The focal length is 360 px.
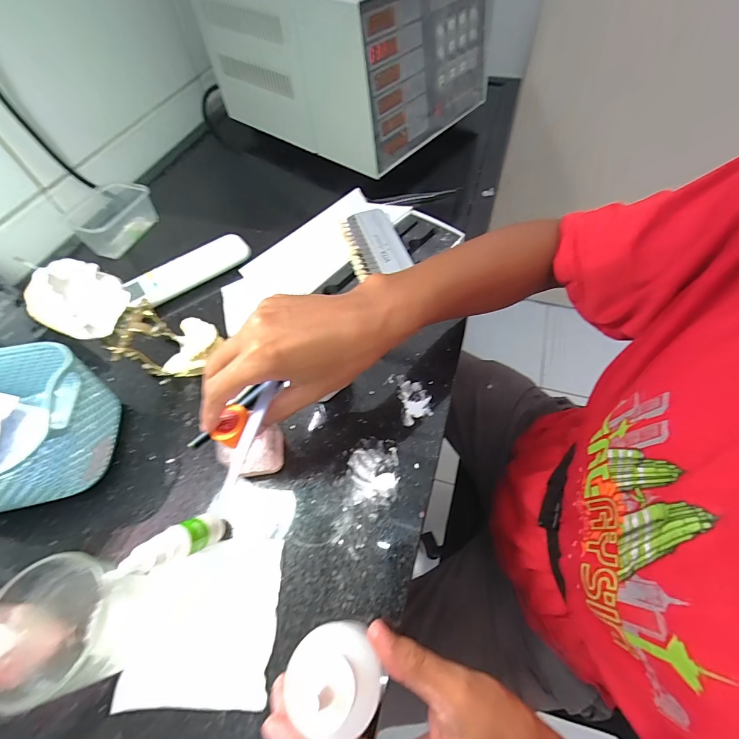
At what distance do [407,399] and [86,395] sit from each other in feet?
0.929

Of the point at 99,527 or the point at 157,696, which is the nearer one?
the point at 157,696

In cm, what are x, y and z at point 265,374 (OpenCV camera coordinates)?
(-6.5, 0.3, 23.2)

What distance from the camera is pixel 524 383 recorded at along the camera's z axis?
0.631 metres

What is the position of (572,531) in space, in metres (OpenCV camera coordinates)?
(0.197, 0.157, 0.343)

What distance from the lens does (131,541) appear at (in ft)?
1.012

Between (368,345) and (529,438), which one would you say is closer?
(368,345)

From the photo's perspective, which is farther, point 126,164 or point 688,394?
point 126,164

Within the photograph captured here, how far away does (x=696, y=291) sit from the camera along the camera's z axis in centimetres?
24.3

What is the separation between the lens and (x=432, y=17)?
535 millimetres

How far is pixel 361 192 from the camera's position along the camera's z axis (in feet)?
1.766

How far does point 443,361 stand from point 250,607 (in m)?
0.275

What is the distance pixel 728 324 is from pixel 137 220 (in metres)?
0.697

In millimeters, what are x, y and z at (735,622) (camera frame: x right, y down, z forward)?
(180, 124, 171)

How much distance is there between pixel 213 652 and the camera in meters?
0.264

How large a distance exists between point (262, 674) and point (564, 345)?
3.014ft

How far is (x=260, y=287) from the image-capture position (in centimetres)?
47.2

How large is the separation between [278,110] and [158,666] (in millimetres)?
727

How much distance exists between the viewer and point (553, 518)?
1.281 feet

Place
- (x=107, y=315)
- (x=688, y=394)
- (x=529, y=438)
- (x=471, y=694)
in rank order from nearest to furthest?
1. (x=471, y=694)
2. (x=688, y=394)
3. (x=107, y=315)
4. (x=529, y=438)

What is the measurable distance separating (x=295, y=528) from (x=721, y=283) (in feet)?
1.152

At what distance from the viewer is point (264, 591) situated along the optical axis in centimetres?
28.3

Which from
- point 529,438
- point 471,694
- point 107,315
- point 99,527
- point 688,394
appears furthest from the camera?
point 529,438
